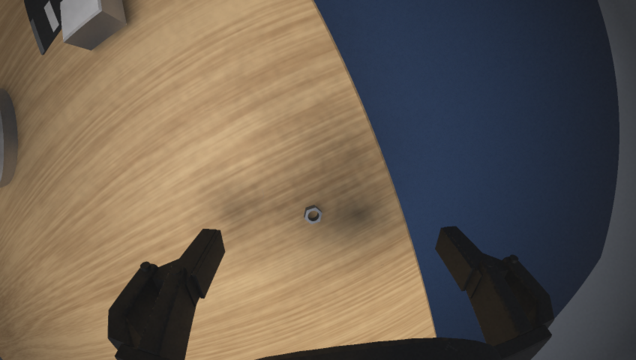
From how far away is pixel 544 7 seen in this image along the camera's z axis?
104.0cm

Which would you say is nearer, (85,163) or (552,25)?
(85,163)

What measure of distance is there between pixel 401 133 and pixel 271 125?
104.2 cm

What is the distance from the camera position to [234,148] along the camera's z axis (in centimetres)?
13.6

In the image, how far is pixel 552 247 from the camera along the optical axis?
1666mm

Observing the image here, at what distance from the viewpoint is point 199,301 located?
6.17 inches

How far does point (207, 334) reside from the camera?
0.166 m

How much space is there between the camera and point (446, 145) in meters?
1.140

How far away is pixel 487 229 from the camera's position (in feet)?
4.430

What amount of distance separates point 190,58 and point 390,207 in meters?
0.155

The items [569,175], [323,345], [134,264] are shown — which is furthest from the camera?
[569,175]

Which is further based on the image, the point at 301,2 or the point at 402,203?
the point at 402,203

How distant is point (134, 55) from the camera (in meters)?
0.110

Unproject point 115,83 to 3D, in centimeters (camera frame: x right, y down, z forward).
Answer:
(-12.4, -5.9, 11.1)

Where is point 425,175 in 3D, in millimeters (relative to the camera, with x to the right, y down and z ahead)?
(526, -24, 1157)

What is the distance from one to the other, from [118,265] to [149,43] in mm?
155

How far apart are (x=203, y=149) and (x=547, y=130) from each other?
211.3 centimetres
